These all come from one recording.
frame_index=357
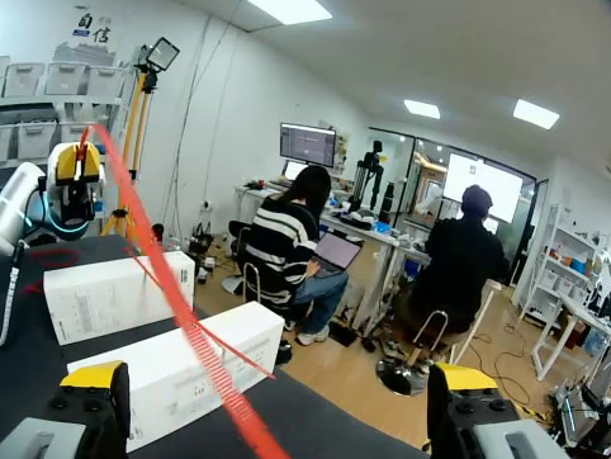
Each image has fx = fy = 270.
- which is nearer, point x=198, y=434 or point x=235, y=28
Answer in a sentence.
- Between point x=198, y=434 and point x=235, y=28, the lens is nearest to point x=198, y=434.
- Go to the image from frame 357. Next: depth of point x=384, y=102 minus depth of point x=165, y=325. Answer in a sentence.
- Taking point x=165, y=325 as the reference, point x=384, y=102 is farther away by 406 cm.
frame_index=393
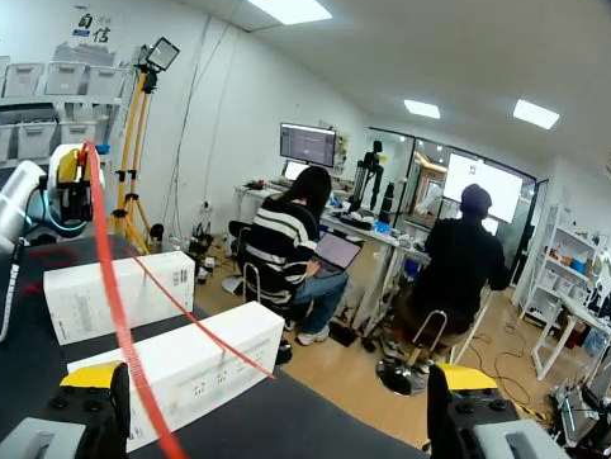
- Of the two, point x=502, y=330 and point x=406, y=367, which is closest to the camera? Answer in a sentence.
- Between point x=502, y=330 and point x=406, y=367, the one that comes first in depth is point x=406, y=367.
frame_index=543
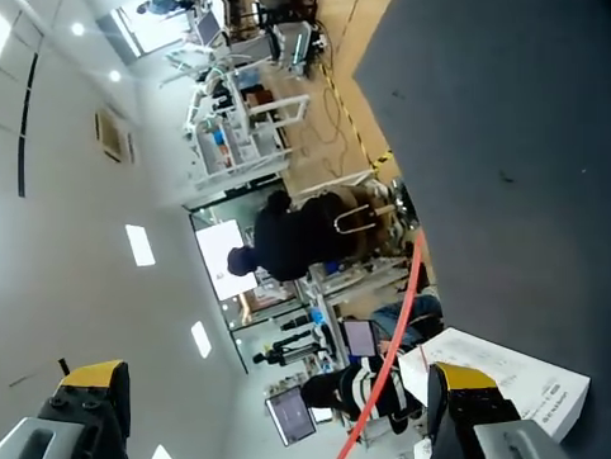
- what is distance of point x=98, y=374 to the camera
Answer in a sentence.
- Seen from the camera, point x=98, y=374 lies at a depth of 6 cm.
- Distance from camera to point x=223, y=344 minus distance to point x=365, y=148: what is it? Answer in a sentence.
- Compared with point x=365, y=148, point x=223, y=344 is farther from the lens by 336 cm.
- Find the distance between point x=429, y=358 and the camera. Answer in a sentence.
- In this image, the depth of point x=429, y=358 is roughly 32 cm.
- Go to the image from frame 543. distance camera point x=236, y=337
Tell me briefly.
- Point x=236, y=337 lies at roughly 557 cm from the camera.
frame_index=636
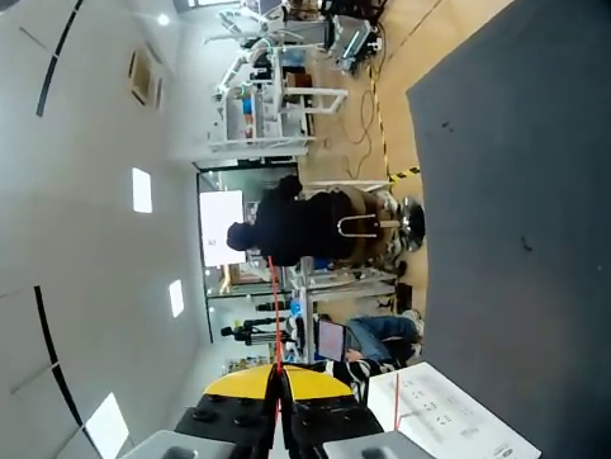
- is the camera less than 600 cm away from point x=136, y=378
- Yes
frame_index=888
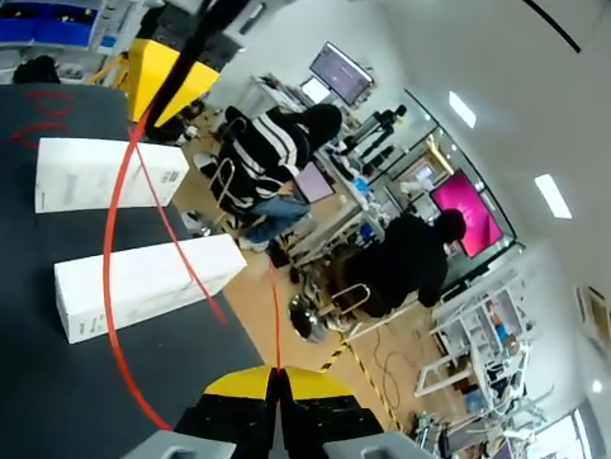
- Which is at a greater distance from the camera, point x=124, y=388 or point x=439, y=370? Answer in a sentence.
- Of point x=124, y=388 and point x=439, y=370, the one with the larger depth is point x=439, y=370.
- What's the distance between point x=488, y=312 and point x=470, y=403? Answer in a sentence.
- The actual distance between point x=488, y=312 and point x=470, y=403 is close to 175 cm.
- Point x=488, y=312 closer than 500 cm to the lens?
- Yes
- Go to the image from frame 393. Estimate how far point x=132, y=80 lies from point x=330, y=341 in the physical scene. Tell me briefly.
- Point x=330, y=341 and point x=132, y=80 sit about 239 cm from each other.
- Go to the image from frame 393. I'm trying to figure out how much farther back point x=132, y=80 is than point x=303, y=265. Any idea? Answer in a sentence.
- Relative to the camera, point x=132, y=80 is deeper than point x=303, y=265 by 28 cm.
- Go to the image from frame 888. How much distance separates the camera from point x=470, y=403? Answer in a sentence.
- Relative to the camera, point x=470, y=403 sits at a depth of 331 cm.
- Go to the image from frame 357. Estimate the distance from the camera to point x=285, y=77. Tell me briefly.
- The depth of point x=285, y=77 is 339 cm.
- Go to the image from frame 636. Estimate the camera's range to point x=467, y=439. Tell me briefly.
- The depth of point x=467, y=439 is 19 cm.
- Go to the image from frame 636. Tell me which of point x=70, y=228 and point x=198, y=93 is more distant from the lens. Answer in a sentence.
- Comparing point x=198, y=93 and point x=70, y=228, the more distant object is point x=198, y=93.
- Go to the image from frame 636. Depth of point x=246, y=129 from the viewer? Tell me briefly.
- The z-distance from the camera to point x=246, y=129 is 424 cm.
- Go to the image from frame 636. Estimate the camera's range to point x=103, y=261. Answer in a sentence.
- From where the picture was taken, point x=103, y=261 is about 215 cm away.
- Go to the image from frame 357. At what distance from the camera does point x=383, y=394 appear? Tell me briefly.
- The camera depth at point x=383, y=394 is 130 cm.
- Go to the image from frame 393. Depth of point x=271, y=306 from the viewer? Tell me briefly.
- From the lens, point x=271, y=306 is about 124 cm away.
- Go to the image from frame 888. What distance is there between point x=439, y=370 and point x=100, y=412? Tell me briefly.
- The straight-line distance between point x=439, y=370 and point x=100, y=412 is 404 cm.
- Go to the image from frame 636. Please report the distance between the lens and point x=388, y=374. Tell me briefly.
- Measured from the camera, point x=388, y=374 is 36 cm away.
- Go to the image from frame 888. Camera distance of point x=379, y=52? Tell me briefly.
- Along the camera's viewing axis, point x=379, y=52 is 368 cm out.
